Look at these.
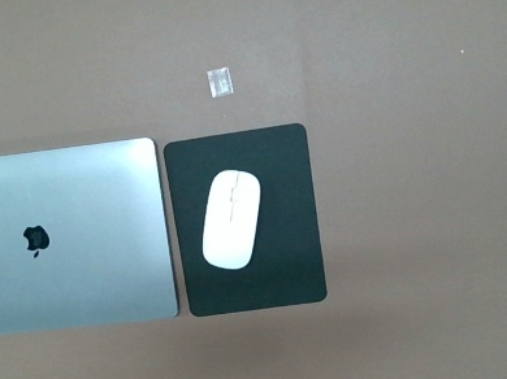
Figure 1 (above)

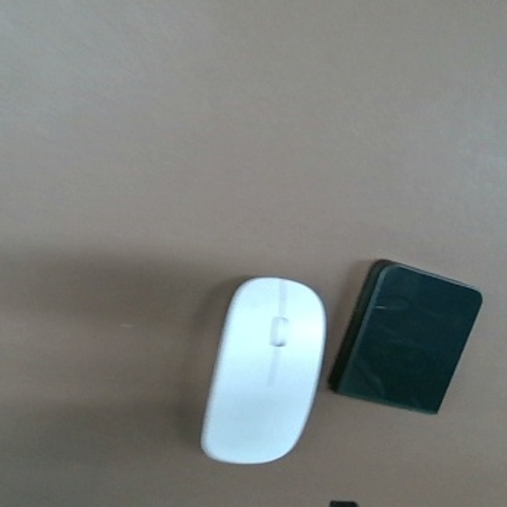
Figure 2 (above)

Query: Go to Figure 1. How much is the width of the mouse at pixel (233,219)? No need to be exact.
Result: Around 6 centimetres
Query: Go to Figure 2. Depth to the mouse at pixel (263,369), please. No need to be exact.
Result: Around 31 centimetres
